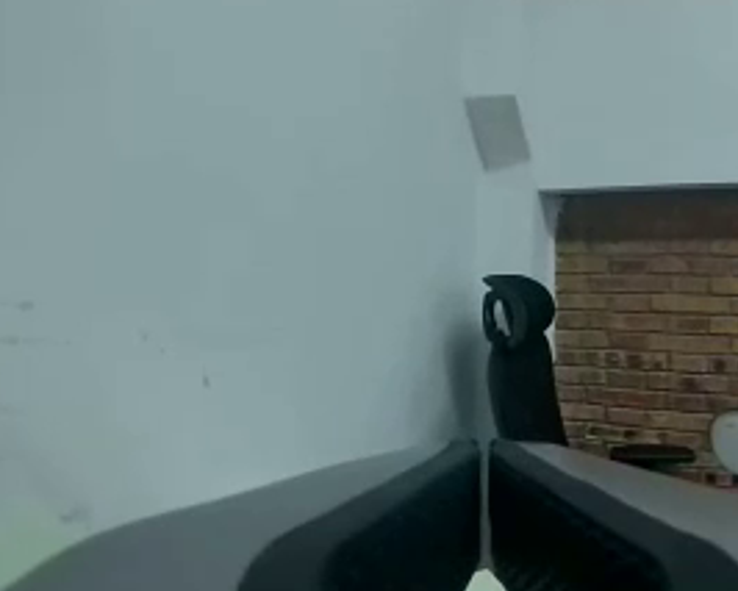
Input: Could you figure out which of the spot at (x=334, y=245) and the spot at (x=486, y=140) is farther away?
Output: the spot at (x=486, y=140)
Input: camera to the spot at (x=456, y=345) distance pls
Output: approximately 108.1 cm
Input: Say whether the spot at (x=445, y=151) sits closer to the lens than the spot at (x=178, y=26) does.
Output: nope
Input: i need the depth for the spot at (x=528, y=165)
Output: approximately 111.1 cm
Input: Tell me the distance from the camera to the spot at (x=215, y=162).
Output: approximately 51.4 cm
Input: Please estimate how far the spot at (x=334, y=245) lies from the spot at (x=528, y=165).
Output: approximately 72.0 cm
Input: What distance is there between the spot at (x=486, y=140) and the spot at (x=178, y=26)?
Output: approximately 90.0 cm
